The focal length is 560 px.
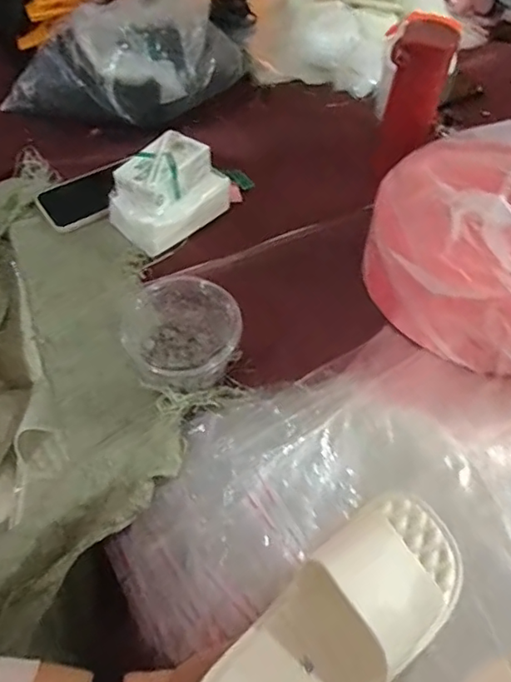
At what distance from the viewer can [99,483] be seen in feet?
1.693

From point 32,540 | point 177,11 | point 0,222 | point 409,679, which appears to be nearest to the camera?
point 409,679

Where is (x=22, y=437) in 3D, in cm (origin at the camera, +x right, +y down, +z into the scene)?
(-28.2, 11.4, 70.5)

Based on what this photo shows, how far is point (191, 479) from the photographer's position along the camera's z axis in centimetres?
51.1

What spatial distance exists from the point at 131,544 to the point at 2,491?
0.245 metres

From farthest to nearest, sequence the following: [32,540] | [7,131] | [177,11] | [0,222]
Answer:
[7,131]
[177,11]
[0,222]
[32,540]

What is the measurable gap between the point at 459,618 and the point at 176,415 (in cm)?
28.8

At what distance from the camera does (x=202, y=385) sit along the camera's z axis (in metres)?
0.561

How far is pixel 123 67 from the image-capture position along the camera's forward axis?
716mm

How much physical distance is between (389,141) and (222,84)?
308 mm

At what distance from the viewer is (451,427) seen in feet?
1.778

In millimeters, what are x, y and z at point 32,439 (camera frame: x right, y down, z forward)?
(-273, 117, 711)

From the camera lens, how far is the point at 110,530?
19.52 inches

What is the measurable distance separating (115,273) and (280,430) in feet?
0.863

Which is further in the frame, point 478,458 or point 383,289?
point 383,289

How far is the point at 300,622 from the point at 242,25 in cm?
97.5

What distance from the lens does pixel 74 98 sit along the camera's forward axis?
0.843 m

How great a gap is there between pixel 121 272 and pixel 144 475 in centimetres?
23.7

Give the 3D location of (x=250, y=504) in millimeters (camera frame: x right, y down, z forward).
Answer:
(-3, 135, 489)

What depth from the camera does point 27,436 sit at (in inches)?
27.87

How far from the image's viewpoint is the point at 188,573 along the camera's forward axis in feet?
1.558

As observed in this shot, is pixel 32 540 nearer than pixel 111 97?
Yes

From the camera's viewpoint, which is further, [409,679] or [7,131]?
[7,131]
